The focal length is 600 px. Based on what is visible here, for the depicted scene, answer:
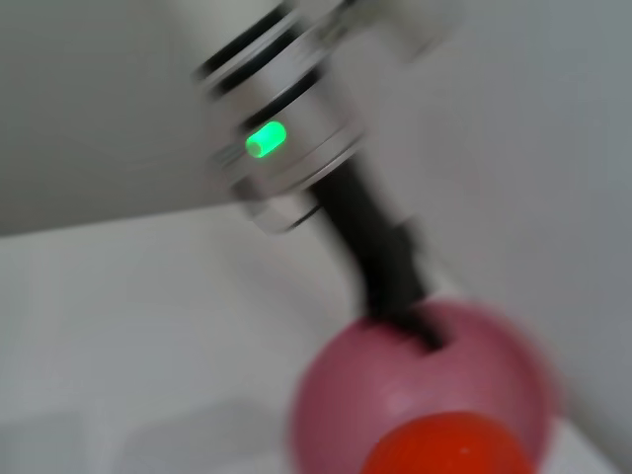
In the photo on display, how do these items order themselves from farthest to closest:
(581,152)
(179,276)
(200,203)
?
(200,203) → (179,276) → (581,152)

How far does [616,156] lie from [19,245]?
2.013 feet

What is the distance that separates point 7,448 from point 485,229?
1.473ft

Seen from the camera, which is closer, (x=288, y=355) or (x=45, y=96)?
(x=288, y=355)

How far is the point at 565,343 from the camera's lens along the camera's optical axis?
20.92 inches

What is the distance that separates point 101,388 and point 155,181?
461 millimetres

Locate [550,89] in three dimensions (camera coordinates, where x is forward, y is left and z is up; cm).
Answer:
(47.7, -18.0, 11.8)

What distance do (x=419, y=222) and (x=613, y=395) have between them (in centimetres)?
26.5

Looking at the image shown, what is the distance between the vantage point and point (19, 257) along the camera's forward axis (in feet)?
2.185

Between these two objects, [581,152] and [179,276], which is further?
[179,276]

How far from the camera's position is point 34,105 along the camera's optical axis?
81.3 centimetres

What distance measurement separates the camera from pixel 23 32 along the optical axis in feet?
2.492

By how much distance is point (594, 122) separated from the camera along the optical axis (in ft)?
1.482

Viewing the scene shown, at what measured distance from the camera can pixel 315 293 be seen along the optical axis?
64.1 centimetres

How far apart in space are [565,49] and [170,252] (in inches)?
18.01

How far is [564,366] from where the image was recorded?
53.8cm

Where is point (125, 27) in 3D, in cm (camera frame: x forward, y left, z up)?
(77.6, 25.3, 27.2)

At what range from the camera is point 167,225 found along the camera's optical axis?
74.2 cm

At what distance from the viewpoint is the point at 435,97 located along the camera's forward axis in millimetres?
593

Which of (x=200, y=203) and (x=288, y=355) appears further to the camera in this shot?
(x=200, y=203)

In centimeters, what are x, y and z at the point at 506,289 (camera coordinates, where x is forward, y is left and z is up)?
(57.8, -17.7, -5.0)

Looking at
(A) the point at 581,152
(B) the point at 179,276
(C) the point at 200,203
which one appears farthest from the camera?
(C) the point at 200,203

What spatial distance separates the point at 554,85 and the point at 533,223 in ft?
0.393
